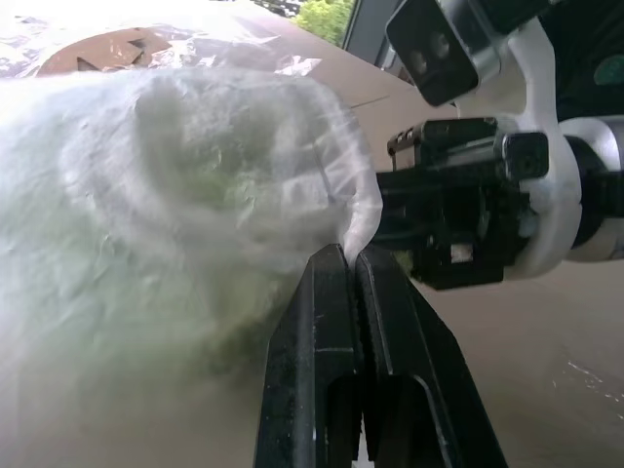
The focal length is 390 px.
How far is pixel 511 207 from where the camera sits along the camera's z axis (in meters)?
0.132

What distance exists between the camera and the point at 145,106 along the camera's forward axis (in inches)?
3.81

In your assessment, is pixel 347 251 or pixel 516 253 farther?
pixel 516 253

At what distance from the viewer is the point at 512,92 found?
138 mm

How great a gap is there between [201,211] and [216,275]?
17mm

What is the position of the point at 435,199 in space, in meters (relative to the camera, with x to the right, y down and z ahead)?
(0.039, -0.011, 0.123)

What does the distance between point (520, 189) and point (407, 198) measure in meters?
0.046

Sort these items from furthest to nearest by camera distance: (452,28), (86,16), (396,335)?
1. (86,16)
2. (452,28)
3. (396,335)

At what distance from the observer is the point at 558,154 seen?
13.4cm

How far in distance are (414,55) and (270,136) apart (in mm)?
72

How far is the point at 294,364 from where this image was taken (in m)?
0.060

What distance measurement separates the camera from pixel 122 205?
83mm

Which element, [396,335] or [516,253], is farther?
[516,253]

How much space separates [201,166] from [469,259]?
9.2cm

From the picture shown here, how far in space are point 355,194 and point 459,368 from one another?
0.052 m

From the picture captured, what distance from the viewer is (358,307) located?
0.072m

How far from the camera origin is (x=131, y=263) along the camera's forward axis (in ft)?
0.261

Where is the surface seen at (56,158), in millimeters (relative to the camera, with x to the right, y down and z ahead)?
(-57, -17, 85)

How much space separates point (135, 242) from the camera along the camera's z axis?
0.081 metres

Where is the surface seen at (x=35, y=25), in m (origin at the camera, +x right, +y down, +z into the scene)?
(-0.246, -0.187, 0.339)

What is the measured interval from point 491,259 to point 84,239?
0.126 m

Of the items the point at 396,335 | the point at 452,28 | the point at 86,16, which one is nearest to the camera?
the point at 396,335

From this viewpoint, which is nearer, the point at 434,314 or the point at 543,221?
the point at 434,314
